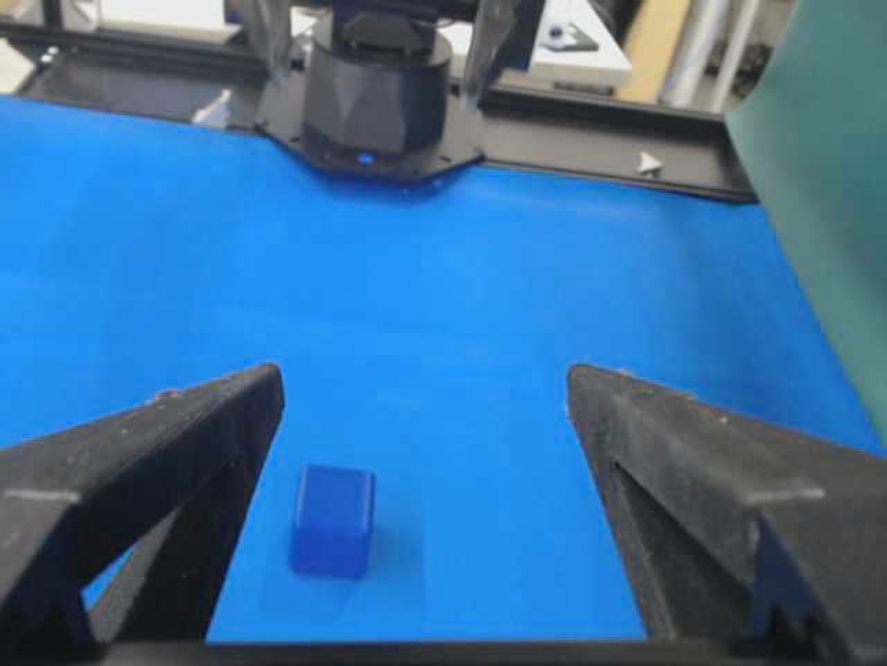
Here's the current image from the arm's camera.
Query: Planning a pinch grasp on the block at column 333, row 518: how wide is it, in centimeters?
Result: 3.7 centimeters
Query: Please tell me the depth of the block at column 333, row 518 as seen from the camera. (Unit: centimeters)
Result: 42.6 centimeters
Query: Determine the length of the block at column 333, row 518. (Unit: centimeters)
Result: 5.4 centimeters
